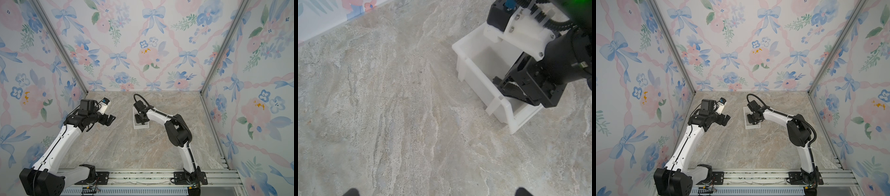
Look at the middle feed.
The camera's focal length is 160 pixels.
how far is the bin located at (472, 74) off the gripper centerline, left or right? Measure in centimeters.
Right by 6 cm.
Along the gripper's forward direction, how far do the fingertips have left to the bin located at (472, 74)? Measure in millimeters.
Approximately 217 mm.
